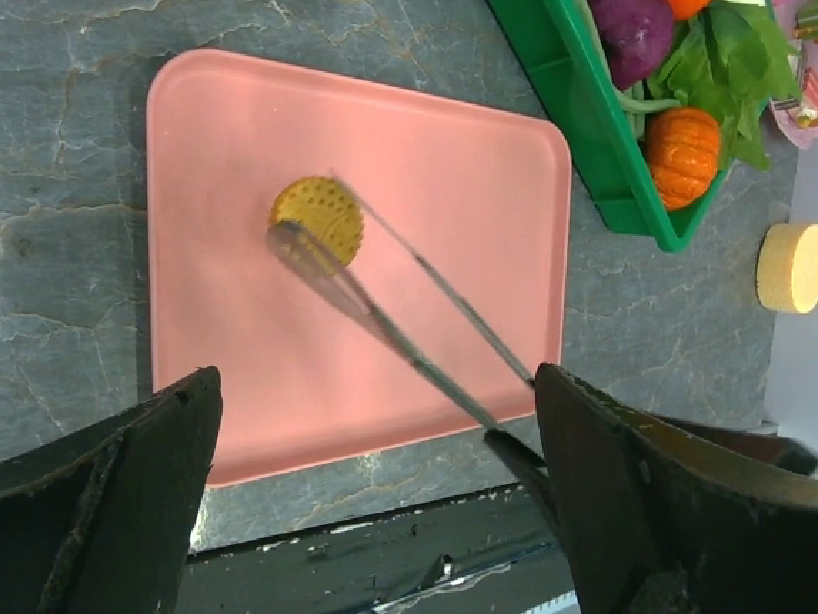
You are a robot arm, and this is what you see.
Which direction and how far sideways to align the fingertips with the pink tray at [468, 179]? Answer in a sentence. The TCP must translate sideways to align with the pink tray at [468, 179], by 0.061 metres to the right.
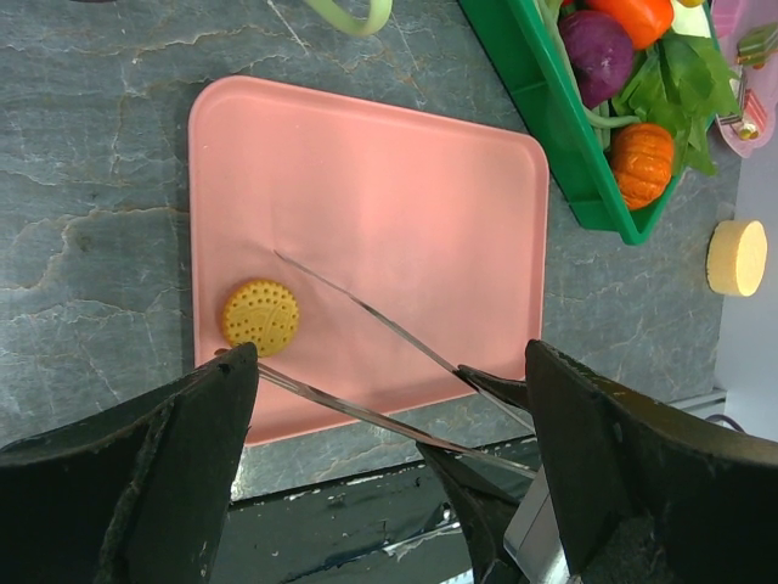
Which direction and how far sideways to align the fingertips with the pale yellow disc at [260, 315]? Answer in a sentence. The TCP must translate sideways to align with the pale yellow disc at [260, 315], by 0.079 metres to the left.
